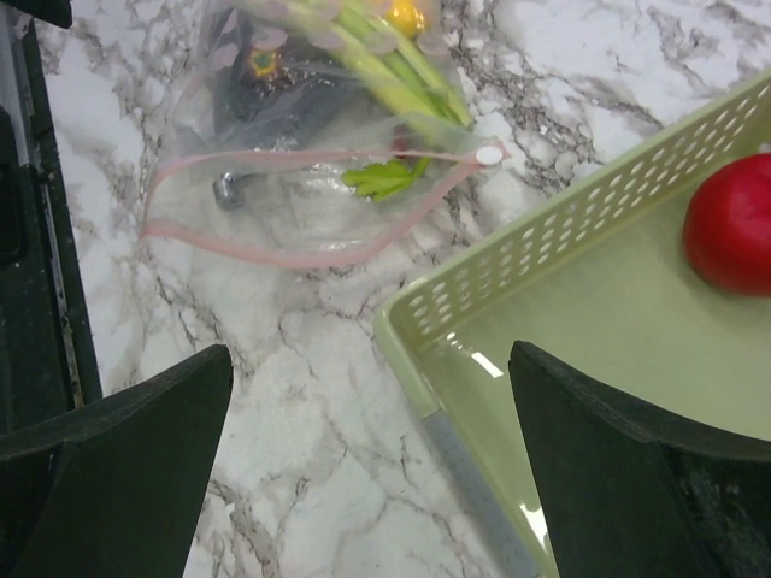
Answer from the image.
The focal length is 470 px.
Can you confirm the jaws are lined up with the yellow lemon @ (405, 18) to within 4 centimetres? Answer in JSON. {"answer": true}
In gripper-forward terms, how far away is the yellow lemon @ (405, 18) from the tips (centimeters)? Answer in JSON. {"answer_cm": 30.7}
